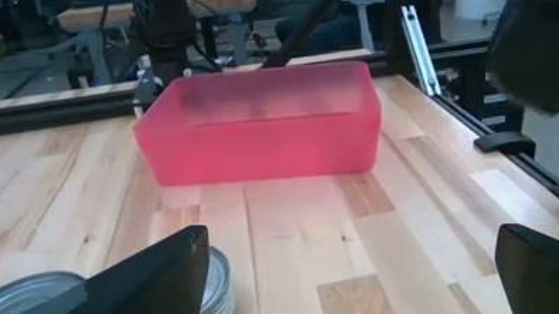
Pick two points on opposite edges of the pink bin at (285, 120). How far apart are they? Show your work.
Real size ≈ 24.0 cm
Edges: (136, 136), (380, 114)
Apparent size = sqrt((380 - 136)^2 + (136 - 114)^2) = 245 px
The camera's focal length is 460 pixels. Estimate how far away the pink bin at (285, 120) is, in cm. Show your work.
Distance = focal length * real size / apparent size = 460 * 24.0 / 245 = 45.1 cm
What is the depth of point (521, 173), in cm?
45.0
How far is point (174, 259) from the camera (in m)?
0.085
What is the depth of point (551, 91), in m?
0.100
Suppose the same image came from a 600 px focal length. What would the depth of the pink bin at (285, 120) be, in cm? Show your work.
Distance = focal length * real size / apparent size = 600 * 24.0 / 245 = 58.8 cm
